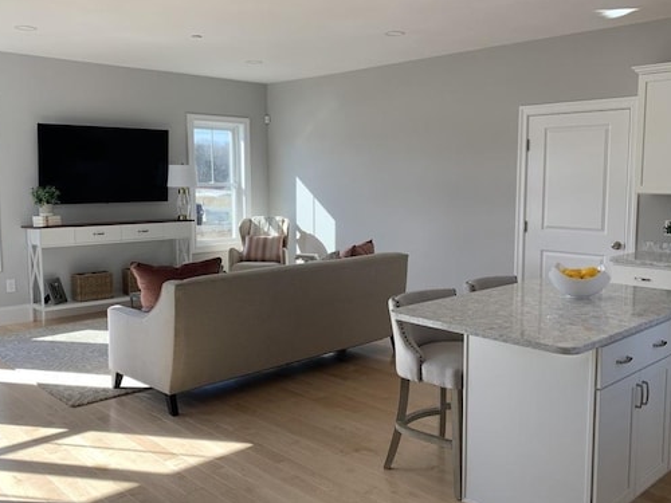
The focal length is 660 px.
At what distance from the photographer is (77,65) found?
6720 mm

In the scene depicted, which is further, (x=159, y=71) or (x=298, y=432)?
(x=159, y=71)

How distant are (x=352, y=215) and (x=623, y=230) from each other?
3062mm

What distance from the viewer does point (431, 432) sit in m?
3.68

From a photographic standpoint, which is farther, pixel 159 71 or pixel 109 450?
pixel 159 71

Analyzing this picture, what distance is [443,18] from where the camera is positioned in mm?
4835

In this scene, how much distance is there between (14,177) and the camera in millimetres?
6432

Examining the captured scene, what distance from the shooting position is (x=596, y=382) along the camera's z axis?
7.81 feet

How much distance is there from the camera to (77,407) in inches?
163

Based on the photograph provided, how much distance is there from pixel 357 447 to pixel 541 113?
3515 mm

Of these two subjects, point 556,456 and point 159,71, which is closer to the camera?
point 556,456

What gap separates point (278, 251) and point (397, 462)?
4.12 meters

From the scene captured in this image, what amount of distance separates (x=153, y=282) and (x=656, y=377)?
278 centimetres

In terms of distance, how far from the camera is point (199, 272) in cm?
413

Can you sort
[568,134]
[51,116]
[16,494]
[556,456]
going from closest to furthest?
1. [556,456]
2. [16,494]
3. [568,134]
4. [51,116]

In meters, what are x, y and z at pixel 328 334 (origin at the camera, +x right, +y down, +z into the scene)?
(-0.05, 0.60, 4.79)

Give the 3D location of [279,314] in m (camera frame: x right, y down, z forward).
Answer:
(-0.37, 0.42, 4.40)

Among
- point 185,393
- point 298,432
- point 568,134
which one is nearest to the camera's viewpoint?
point 298,432

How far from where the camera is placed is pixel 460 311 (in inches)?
112

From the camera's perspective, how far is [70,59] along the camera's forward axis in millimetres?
6619

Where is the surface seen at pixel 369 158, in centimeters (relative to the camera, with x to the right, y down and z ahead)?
(37, -100, 715)

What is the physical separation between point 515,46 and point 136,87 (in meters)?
4.00

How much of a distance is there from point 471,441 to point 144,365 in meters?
2.20
